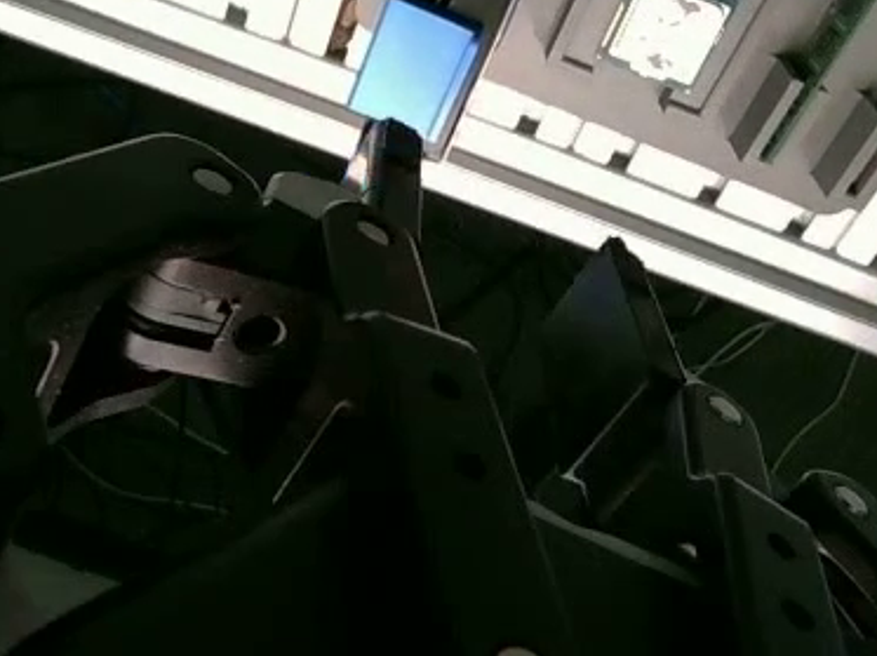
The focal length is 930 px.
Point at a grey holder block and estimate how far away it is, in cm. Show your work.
Position in the image: (755, 114)
Edge pixels: (730, 144), (786, 68)
Span in pixels = sqrt((786 - 730)^2 + (144 - 68)^2) = 94 px
True span: about 3.3 cm
Depth = focal length * true span / span in pixels = 930 * 3.3 / 94 = 32.6 cm
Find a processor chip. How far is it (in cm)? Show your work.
Position in the image: (671, 19)
Edge pixels: (621, 7), (714, 48)
Span in pixels = sqrt((714 - 621)^2 + (48 - 7)^2) = 102 px
True span: about 3.6 cm
Depth = focal length * true span / span in pixels = 930 * 3.6 / 102 = 32.8 cm
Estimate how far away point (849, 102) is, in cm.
34.0
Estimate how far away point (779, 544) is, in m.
0.096
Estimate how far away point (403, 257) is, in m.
0.117
